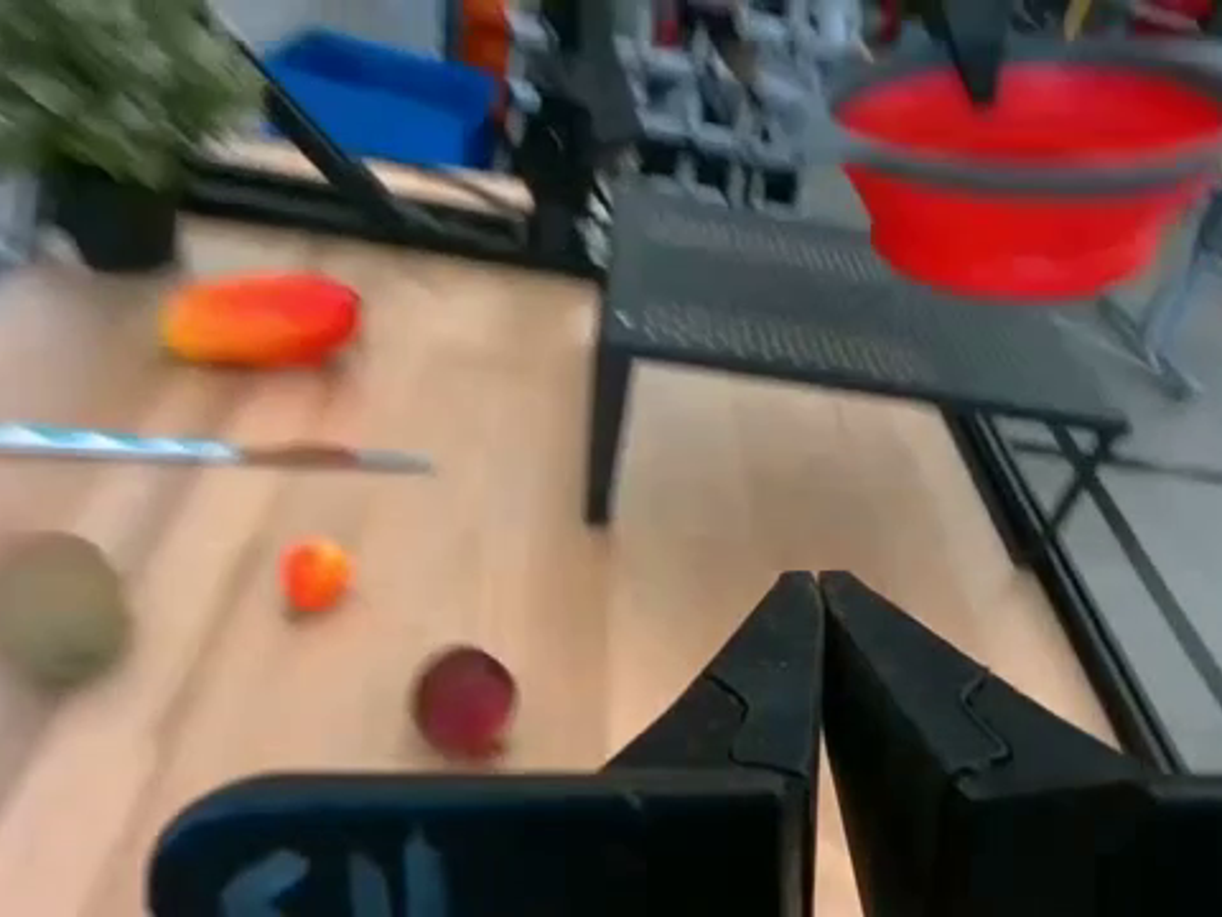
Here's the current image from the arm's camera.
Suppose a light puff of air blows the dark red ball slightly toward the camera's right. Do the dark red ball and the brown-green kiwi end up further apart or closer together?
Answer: Further apart.
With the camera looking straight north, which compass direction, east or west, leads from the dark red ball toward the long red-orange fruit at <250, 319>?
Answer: West.
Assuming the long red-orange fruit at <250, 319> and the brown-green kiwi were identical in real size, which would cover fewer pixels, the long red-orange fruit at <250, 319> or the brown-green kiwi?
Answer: The long red-orange fruit.
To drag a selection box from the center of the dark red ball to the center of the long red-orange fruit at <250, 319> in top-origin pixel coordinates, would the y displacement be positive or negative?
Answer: Negative.
